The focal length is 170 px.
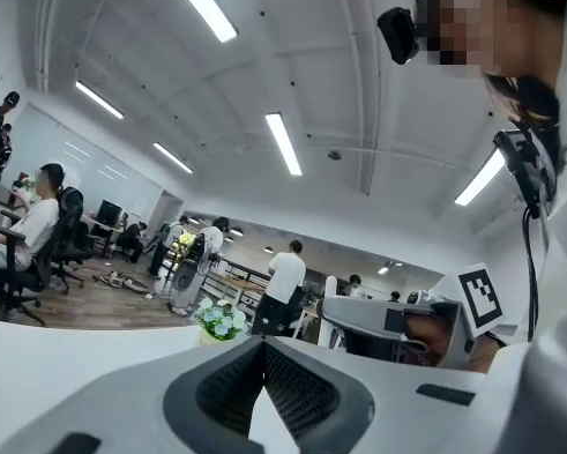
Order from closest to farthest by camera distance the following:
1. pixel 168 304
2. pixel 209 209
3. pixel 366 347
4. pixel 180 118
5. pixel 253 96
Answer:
pixel 366 347 < pixel 168 304 < pixel 253 96 < pixel 180 118 < pixel 209 209

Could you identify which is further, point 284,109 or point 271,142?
point 271,142

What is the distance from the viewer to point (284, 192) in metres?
4.40

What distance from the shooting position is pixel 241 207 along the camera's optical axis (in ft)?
15.30

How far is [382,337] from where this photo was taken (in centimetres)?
12.9

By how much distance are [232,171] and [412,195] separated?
4751 mm

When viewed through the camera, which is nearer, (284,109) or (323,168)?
(284,109)

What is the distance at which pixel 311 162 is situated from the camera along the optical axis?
3742 millimetres

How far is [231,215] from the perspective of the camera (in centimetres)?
468.2

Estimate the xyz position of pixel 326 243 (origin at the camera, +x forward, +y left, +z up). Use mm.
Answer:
(3753, -930, -340)

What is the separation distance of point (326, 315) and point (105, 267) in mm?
3871

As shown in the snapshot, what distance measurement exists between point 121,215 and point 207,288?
2.99 m

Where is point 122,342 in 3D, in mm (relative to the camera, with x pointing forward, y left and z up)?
(284, 427, -300)

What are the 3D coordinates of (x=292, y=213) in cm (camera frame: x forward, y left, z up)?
(415.5, -22.0, 33.1)

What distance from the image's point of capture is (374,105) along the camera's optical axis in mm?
2042

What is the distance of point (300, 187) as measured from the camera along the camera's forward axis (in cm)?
430.3

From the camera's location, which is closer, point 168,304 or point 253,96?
point 168,304

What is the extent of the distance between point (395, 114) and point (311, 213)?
249.5cm

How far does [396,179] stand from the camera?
10.292 ft

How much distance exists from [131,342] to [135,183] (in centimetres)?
515.6

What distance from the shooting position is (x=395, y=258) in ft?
10.28

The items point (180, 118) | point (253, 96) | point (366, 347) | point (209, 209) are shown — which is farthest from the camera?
point (209, 209)

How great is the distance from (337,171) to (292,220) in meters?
1.46
